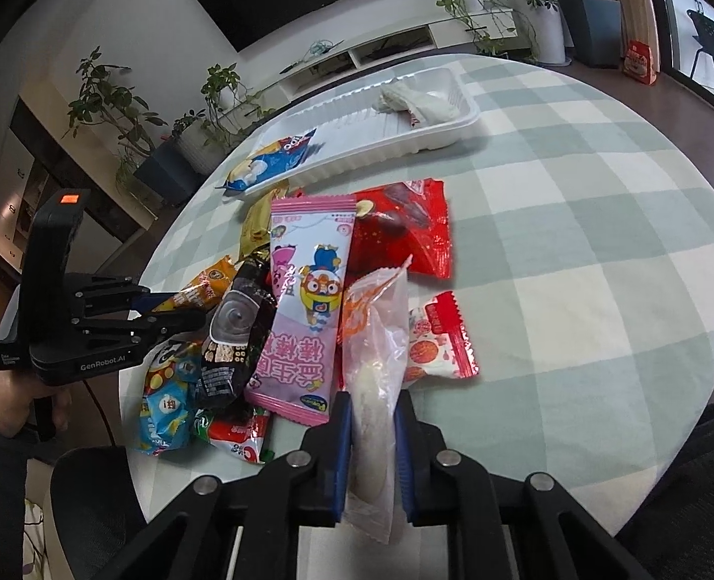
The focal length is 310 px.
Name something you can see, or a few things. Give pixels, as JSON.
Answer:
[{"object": "clear packet", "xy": [376, 354]}]

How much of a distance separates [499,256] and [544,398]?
0.264 ft

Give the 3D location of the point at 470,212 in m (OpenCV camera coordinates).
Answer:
(0.071, -0.050, 0.182)

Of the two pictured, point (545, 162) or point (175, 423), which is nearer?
point (175, 423)

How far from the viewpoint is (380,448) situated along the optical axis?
0.10 meters

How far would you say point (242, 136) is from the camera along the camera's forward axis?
6.196 feet

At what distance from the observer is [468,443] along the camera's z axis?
113 millimetres

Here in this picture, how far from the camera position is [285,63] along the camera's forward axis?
173.0cm

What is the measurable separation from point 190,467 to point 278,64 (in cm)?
238.8

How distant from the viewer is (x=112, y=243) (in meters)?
2.65

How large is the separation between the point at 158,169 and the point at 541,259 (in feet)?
8.57

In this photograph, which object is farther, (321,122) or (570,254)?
(321,122)

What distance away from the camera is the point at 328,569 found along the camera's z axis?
100mm

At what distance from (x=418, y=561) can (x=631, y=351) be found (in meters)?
0.13

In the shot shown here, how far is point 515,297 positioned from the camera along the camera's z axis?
0.14m

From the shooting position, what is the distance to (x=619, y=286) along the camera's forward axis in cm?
11.6

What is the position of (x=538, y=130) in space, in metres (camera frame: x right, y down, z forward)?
(0.152, -0.143, 0.207)

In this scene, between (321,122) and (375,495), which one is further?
(321,122)
